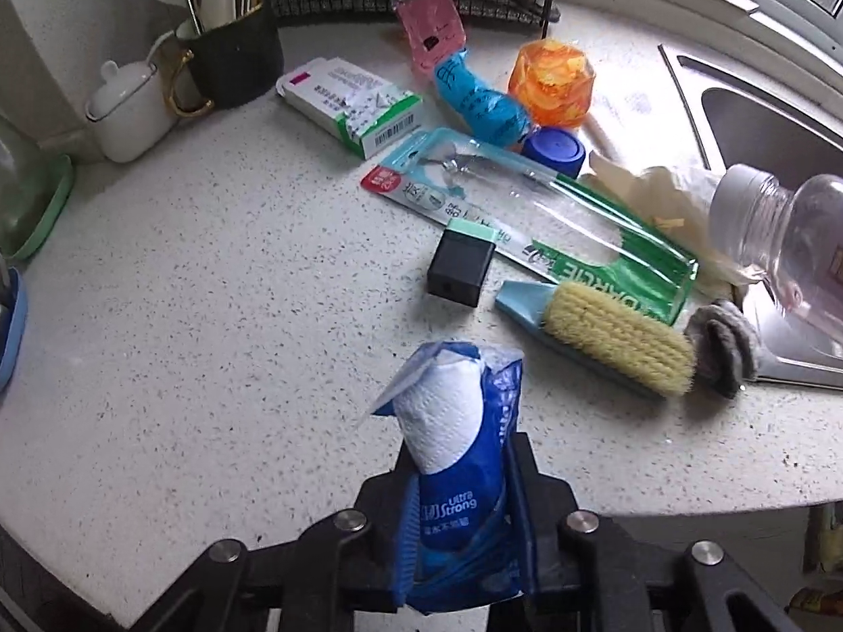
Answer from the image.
Please work out how wide the black block is. Give it in cm.
3.0cm
Give the 3D distance separating the brush near (613, 337) and the speckled white counter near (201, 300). Give it in cm.
24.6cm
Say how far the blue tissue pack near (458, 469) is from the black block near (461, 270). Give it in cm.
13.7cm
